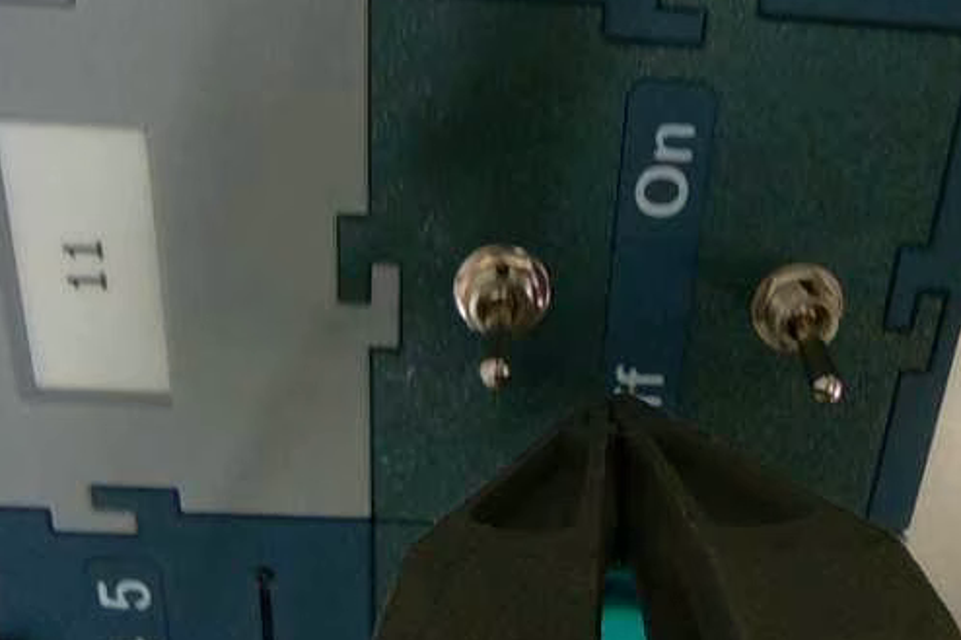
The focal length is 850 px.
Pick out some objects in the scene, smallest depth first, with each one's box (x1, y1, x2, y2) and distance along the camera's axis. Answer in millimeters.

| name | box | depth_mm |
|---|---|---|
| metal toggle switch | [453, 245, 551, 391] | 150 |
| metal toggle switch | [749, 263, 844, 403] | 150 |

